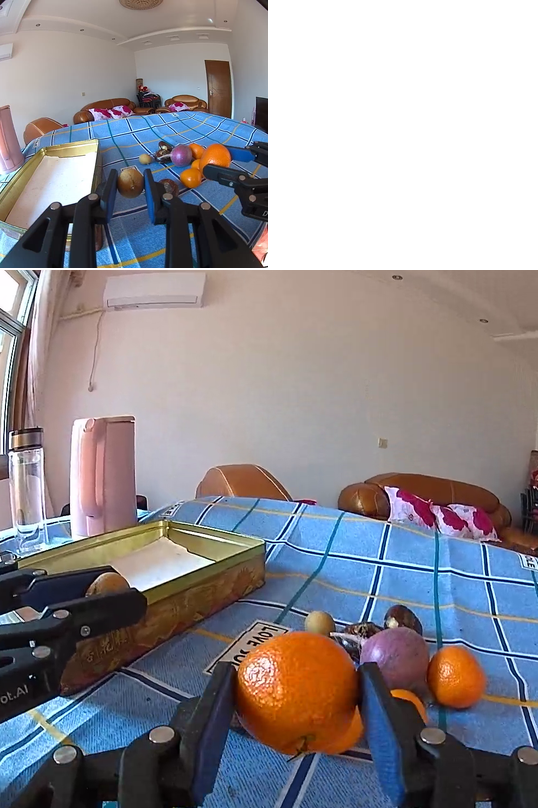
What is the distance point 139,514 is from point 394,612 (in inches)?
24.82

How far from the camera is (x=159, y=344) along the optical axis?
2.242 metres

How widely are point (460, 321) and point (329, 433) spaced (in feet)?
7.224

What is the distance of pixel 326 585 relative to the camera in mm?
399

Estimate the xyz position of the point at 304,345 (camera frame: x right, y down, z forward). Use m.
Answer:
(0.272, -1.653, 2.512)

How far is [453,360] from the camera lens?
2.821 meters

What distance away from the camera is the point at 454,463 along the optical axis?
3.110m

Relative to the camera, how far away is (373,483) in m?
2.748

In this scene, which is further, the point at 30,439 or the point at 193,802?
the point at 30,439

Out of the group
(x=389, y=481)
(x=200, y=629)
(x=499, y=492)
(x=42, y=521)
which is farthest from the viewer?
(x=499, y=492)

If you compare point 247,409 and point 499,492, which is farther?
point 499,492

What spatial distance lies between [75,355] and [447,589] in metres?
2.929

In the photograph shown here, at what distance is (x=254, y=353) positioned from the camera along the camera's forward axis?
2445 millimetres

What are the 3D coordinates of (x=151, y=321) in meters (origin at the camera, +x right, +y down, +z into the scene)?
(-0.956, -1.772, 2.164)

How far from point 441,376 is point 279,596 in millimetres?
3515

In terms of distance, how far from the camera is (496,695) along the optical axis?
198 millimetres

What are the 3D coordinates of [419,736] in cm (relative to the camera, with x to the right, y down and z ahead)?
(3.5, 4.5, 6.3)

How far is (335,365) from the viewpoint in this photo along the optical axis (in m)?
2.616

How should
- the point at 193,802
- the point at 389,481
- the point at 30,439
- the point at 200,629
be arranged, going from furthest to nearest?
1. the point at 389,481
2. the point at 30,439
3. the point at 200,629
4. the point at 193,802

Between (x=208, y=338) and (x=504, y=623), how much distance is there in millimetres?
2755

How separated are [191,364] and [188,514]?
2.271m

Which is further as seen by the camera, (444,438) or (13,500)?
(444,438)

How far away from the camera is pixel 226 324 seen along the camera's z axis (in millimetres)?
2319
